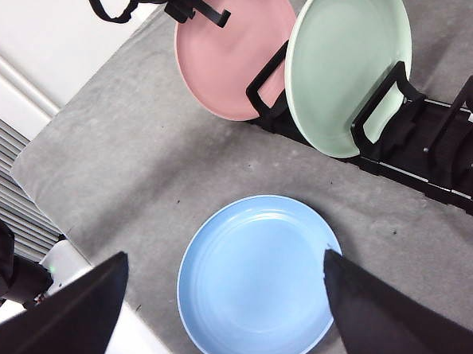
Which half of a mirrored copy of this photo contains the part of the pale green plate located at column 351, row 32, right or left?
Left.

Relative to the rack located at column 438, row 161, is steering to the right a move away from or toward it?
Toward.

